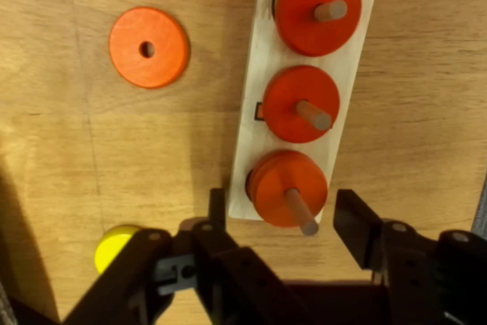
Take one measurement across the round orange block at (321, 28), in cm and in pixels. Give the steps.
Physical size: about 3.5 cm
Opposite edges: (277, 28), (356, 28)
Apparent size = 356 - 277 = 79 px
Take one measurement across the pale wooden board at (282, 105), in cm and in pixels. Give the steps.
Physical size: about 5.6 cm
Opposite edges: (242, 100), (346, 115)
Apparent size = sqrt((346 - 242)^2 + (115 - 100)^2) = 105 px
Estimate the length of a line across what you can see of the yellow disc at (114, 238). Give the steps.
Physical size: about 2.9 cm
Opposite edges: (94, 263), (127, 225)
Apparent size = sqrt((127 - 94)^2 + (263 - 225)^2) = 50 px
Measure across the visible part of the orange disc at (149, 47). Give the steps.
Physical size: about 3.8 cm
Opposite edges: (109, 47), (188, 47)
Apparent size = 188 - 109 = 79 px
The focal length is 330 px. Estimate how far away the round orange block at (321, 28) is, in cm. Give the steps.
Depth = focal length * physical size / apparent size = 330 * 3.5 / 79 = 14.6 cm
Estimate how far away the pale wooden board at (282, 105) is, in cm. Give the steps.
Depth = focal length * physical size / apparent size = 330 * 5.6 / 105 = 17.6 cm
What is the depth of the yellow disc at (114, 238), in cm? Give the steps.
Depth = focal length * physical size / apparent size = 330 * 2.9 / 50 = 19.1 cm
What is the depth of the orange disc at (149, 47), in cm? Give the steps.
Depth = focal length * physical size / apparent size = 330 * 3.8 / 79 = 15.9 cm
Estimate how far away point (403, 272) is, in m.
0.091
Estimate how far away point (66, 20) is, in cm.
16.3
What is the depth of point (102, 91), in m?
0.175
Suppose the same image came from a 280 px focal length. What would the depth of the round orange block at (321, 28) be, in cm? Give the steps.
Depth = focal length * physical size / apparent size = 280 * 3.5 / 79 = 12.4 cm
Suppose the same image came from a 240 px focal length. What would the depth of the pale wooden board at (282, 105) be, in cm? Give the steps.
Depth = focal length * physical size / apparent size = 240 * 5.6 / 105 = 12.8 cm
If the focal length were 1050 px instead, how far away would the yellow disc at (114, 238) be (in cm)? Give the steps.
Depth = focal length * physical size / apparent size = 1050 * 2.9 / 50 = 60.9 cm
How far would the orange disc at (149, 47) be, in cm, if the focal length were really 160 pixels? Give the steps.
Depth = focal length * physical size / apparent size = 160 * 3.8 / 79 = 7.7 cm
